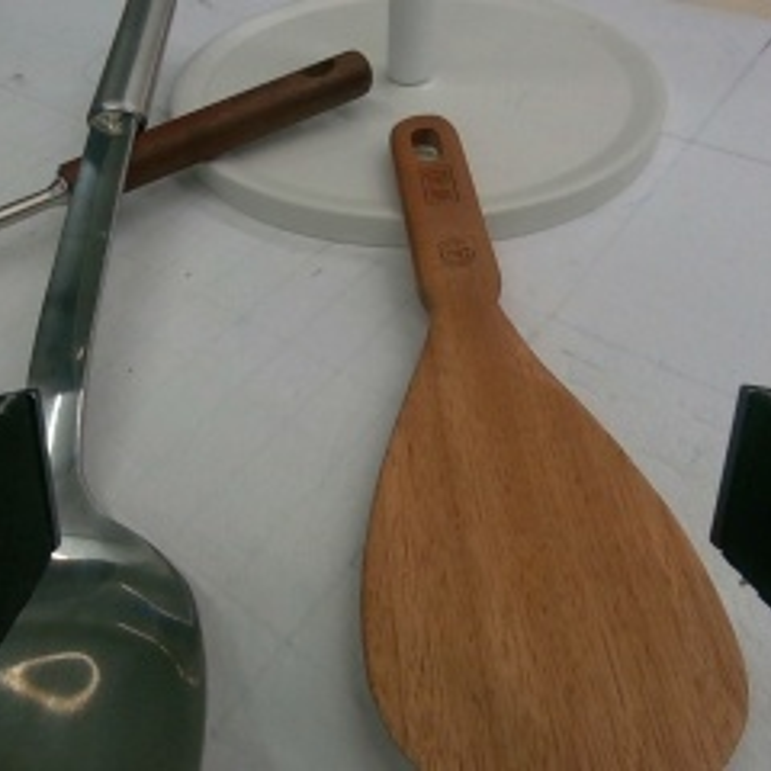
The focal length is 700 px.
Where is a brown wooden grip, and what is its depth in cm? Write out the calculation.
Pixel: (441, 213)
Opposite edges: (405, 221), (480, 206)
Apparent size = √((480 − 405)² + (221 − 206)²) = 76 px
Actual size ≈ 2.5 cm
Distance = focal length × actual size ÷ apparent size = 700 × 2.5 ÷ 76 = 23.0 cm
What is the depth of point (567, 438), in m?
0.170
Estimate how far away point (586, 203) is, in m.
0.245
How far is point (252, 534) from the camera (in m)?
0.172
